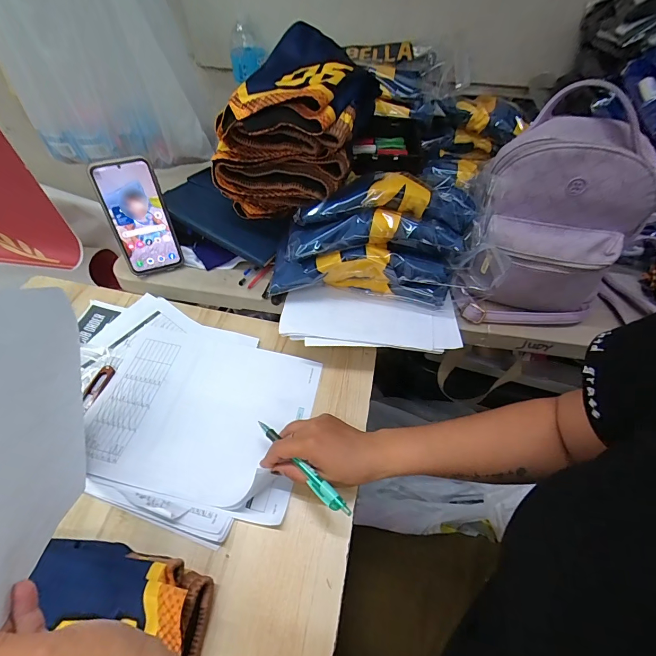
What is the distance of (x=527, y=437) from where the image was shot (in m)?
0.37

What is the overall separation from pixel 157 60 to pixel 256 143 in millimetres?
197

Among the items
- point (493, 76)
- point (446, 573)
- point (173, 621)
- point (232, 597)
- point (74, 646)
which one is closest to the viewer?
point (74, 646)

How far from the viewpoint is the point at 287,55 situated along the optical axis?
1.630 ft

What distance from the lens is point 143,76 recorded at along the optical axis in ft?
1.67

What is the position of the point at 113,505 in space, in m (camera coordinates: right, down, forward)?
(-0.242, 0.200, 0.393)

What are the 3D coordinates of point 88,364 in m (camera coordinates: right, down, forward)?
(-0.332, 0.050, 0.481)

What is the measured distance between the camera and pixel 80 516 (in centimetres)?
38.7

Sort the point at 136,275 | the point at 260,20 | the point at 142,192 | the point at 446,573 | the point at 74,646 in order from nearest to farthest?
the point at 74,646
the point at 446,573
the point at 142,192
the point at 136,275
the point at 260,20

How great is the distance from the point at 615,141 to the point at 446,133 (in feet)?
1.15

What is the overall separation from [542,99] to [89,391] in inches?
40.33

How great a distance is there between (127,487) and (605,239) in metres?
0.64

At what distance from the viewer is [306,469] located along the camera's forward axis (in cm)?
37.4

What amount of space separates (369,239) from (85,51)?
480 mm

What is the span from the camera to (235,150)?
478mm

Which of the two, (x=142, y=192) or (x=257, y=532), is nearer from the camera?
(x=257, y=532)

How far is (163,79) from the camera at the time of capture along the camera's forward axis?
0.51m

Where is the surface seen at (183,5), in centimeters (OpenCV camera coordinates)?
(-32.2, -71.8, 76.9)

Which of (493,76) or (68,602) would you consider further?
(493,76)

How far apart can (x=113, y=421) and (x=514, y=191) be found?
577 millimetres

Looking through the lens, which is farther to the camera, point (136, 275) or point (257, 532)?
point (136, 275)

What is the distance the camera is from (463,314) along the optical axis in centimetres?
51.2

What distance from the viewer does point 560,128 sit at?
0.40 metres
